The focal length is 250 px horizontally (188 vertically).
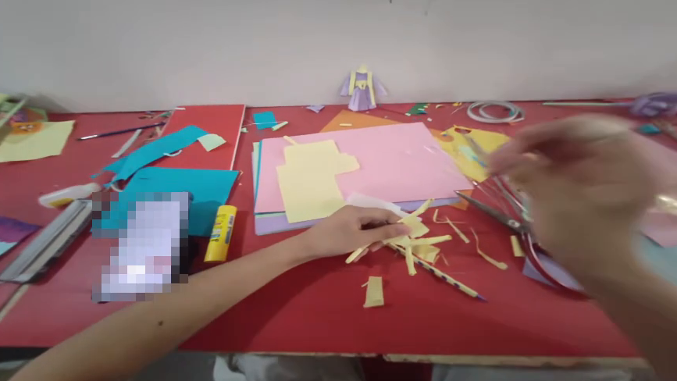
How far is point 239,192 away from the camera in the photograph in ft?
1.250

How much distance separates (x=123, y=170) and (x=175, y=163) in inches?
3.36

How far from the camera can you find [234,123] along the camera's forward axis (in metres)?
0.484

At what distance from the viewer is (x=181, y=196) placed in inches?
13.12

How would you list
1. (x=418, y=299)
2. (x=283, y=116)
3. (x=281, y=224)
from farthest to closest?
(x=283, y=116) → (x=281, y=224) → (x=418, y=299)

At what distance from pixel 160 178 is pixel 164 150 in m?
0.084

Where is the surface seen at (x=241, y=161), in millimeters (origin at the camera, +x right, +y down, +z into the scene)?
(-174, -68, 424)

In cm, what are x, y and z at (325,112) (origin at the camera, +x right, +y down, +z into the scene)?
(-3.0, -22.7, 51.7)

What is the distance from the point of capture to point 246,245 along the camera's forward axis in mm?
328

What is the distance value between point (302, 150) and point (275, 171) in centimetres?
7.4

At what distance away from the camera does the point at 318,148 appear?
0.436 m

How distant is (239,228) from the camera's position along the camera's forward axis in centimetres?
34.5

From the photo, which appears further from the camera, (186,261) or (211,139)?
(211,139)

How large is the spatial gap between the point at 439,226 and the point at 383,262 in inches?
4.13

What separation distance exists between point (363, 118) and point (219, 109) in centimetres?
31.9

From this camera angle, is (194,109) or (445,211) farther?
(194,109)

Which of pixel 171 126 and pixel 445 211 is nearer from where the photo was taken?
pixel 445 211

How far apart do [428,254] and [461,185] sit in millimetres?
156

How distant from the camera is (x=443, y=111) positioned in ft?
1.713

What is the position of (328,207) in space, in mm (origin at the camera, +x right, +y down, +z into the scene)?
(-15, 32, 356)

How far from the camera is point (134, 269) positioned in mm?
272

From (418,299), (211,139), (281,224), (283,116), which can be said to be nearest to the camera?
(418,299)

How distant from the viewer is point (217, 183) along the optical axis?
385 millimetres
